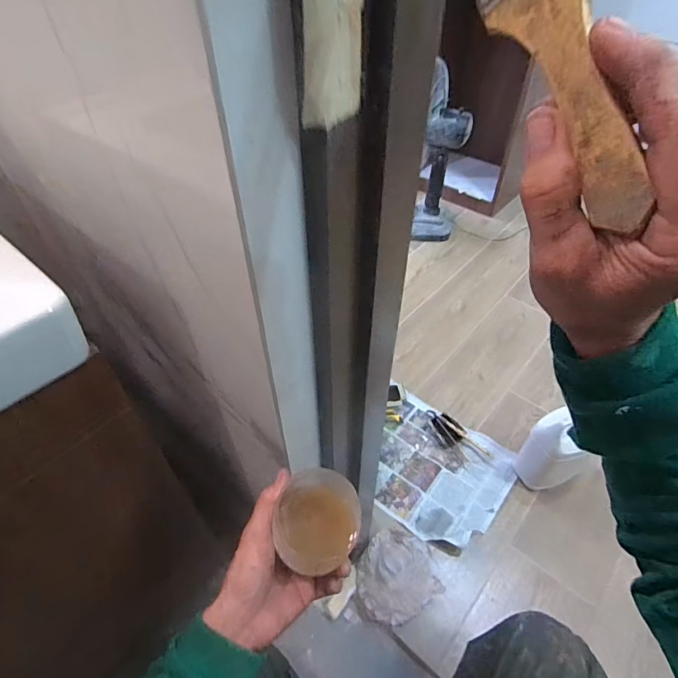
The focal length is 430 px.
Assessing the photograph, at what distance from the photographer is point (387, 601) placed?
90.5 cm

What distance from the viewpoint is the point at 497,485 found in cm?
110.2

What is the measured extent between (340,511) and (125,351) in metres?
0.504

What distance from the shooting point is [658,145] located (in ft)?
0.473

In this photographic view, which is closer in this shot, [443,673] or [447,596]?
[443,673]

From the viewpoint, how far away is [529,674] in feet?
2.017

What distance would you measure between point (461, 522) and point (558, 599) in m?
0.245

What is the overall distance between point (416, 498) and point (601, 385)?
92.9 cm

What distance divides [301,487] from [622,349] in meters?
0.293

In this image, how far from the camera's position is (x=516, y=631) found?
0.694 metres

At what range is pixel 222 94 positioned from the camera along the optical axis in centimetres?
22.2

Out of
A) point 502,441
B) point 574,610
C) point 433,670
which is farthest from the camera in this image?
point 502,441

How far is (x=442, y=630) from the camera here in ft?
2.930

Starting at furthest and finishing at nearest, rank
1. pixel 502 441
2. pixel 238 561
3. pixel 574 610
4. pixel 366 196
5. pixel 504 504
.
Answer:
pixel 502 441 > pixel 504 504 > pixel 574 610 > pixel 238 561 > pixel 366 196

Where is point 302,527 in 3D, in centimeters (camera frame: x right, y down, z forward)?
(-3.4, 17.4, 39.8)

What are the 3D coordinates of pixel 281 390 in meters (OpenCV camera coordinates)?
(-0.056, 0.050, 0.417)

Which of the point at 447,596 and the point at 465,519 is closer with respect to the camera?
the point at 447,596

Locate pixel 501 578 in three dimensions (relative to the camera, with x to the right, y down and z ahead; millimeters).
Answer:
(365, 539, 966)

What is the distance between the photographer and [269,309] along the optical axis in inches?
13.35

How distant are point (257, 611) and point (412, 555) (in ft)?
2.323

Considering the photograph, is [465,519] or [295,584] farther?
[465,519]

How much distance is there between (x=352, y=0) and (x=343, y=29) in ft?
0.044

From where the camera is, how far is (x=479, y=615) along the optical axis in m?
0.919
